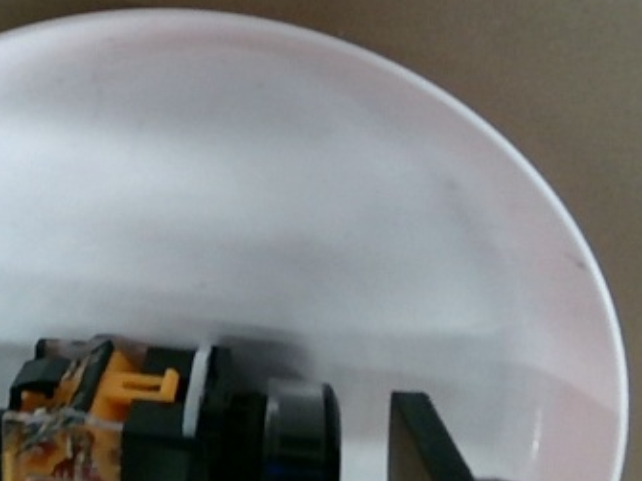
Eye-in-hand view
### Could you work out the full three-part move from my fingertips to the small white plate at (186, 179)? Measure in cm. Answer in a sentence.
Go 0 centimetres to the right, 5 centimetres up and 1 centimetre back.

